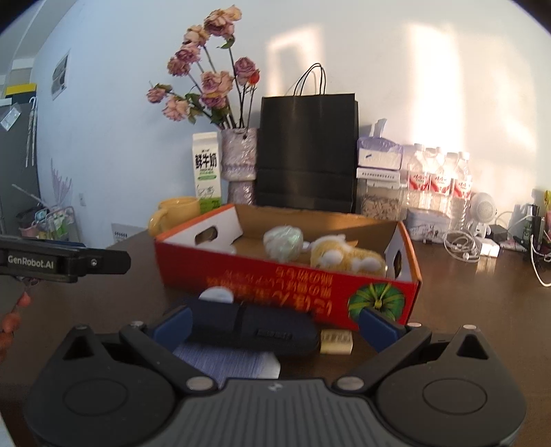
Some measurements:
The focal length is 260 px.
Note to self: check how much farther the surface at (x=131, y=197) is from the camera than the surface at (x=405, y=177). (in centimetres) Return JSON.
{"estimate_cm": 48.4}
Tell me how far into the scene the surface at (x=423, y=86) sits, measured from the camera. (in centimetres) Return JSON.
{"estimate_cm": 50.0}
I want to know how far the surface at (x=433, y=417) is from the camera. (in centimetres) Return JSON.
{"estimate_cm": 3.8}
hey which is further back, the surface at (x=307, y=90) or the surface at (x=149, y=285)
Return JSON.
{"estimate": "surface at (x=307, y=90)"}
What's the depth of the surface at (x=225, y=263) in this frame? (in centimetres) Return JSON.
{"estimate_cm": 28.5}
